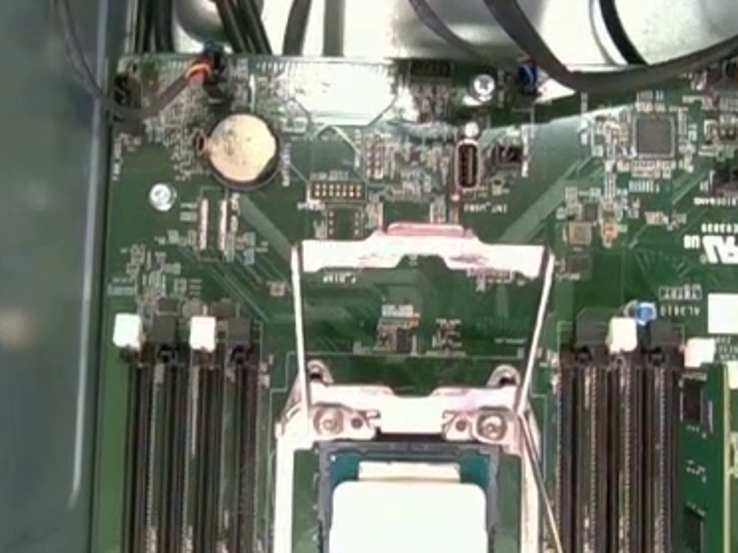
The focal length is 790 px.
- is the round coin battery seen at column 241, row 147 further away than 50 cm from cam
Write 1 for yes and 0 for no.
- 0
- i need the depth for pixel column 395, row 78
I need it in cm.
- 23.7 cm
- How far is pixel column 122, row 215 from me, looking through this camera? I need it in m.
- 0.234 m
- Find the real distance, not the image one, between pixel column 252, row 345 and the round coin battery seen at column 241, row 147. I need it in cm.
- 5.7 cm
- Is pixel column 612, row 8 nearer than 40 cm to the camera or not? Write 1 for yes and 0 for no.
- 1
